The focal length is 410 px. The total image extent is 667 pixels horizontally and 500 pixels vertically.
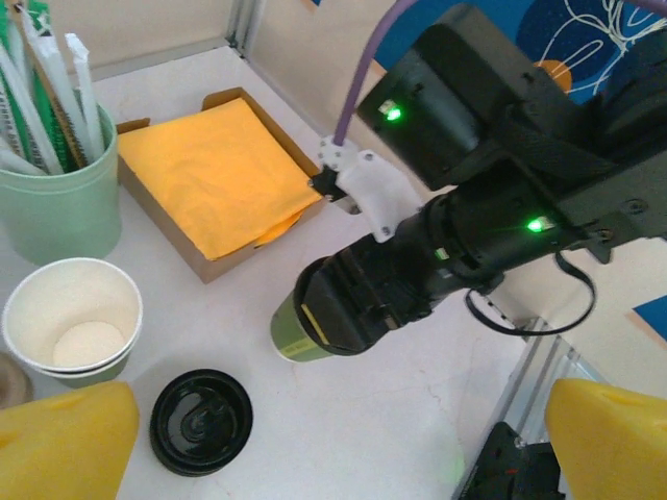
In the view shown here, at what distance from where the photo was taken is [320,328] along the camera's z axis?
294mm

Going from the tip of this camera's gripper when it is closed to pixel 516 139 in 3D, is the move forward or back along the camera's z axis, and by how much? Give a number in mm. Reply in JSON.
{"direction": "forward", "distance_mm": 73}

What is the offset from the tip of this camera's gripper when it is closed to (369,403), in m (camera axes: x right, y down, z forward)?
(0.040, 0.149, 0.394)

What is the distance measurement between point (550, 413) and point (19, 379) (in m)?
0.36

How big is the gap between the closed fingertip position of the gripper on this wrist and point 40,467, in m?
0.06

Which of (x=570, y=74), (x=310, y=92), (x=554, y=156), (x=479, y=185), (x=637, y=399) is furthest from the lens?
(x=310, y=92)

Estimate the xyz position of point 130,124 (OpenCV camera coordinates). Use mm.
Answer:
(-246, -151, 493)

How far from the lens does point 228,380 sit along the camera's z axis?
1.302 ft

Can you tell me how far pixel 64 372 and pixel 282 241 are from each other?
1.006 feet

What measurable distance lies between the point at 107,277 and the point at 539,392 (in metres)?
0.58

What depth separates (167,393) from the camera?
369 millimetres

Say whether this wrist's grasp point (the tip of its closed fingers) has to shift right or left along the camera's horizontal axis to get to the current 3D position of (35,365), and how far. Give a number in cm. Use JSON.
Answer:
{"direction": "left", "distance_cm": 20.2}

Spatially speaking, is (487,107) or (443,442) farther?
(443,442)

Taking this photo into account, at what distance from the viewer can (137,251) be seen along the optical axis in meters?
0.47

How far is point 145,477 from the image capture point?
36.8cm

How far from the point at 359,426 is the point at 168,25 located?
0.64 metres

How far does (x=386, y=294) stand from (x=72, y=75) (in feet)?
1.00

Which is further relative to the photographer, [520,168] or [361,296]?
[361,296]

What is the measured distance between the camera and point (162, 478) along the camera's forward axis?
0.37 metres

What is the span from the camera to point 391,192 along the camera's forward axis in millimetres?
283

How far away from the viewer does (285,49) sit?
28.54 inches

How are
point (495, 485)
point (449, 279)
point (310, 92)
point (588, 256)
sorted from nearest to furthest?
point (449, 279), point (495, 485), point (588, 256), point (310, 92)

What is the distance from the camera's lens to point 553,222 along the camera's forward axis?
183mm

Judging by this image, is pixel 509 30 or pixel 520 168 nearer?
pixel 520 168

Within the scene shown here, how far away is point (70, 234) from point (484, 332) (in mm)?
545

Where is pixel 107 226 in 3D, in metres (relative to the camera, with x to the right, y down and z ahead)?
(-0.230, -0.023, 0.415)

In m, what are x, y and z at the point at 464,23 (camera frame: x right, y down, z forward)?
(0.054, -0.095, 0.170)
